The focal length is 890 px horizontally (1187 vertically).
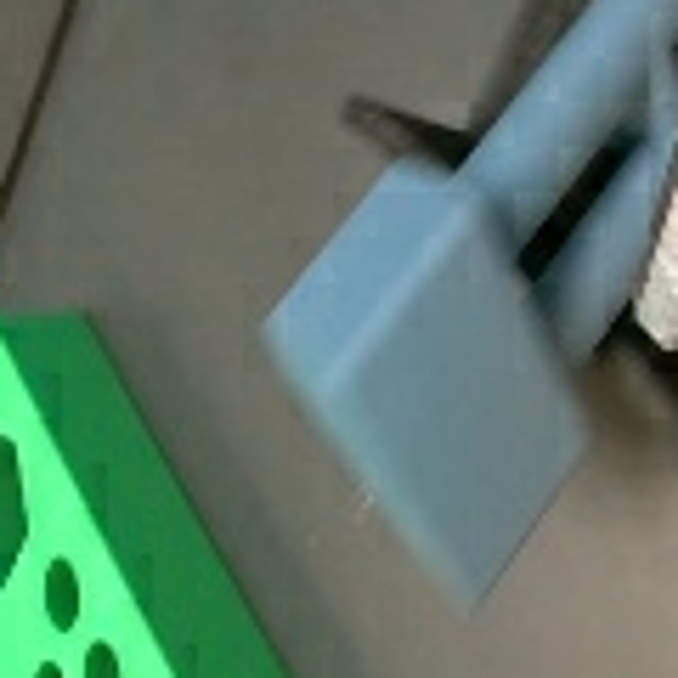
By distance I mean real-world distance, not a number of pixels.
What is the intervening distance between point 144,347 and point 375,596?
0.140m

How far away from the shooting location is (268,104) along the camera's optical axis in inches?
14.19

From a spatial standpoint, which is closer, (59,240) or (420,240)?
(420,240)

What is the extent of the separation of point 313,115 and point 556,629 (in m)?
0.169

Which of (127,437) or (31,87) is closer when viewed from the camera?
(127,437)

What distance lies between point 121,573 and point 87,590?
19 mm

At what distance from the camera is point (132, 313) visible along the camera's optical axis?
40.8 cm

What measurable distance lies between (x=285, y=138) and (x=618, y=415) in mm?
156

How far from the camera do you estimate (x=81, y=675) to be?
0.354 m

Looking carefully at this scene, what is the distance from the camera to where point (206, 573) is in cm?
36.7

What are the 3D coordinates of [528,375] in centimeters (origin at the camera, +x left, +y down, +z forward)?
(-4.2, 0.6, 19.3)

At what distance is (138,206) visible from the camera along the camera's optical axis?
1.329 ft

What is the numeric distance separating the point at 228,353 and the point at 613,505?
16.7 centimetres

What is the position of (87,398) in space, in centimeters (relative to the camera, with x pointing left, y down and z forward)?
(10.7, 1.8, 39.2)

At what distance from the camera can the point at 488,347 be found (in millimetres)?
186

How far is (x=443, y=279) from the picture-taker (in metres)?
0.177

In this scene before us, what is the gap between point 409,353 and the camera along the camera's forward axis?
17.7 cm

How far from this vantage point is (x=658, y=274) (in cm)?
12.5

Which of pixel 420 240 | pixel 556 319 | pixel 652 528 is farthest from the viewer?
pixel 652 528

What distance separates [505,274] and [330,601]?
0.188m

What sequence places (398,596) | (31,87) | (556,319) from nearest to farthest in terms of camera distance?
(556,319) → (398,596) → (31,87)

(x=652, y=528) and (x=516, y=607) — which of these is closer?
(x=652, y=528)

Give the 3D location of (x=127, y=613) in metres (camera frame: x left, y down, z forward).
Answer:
(0.077, 0.075, 0.340)
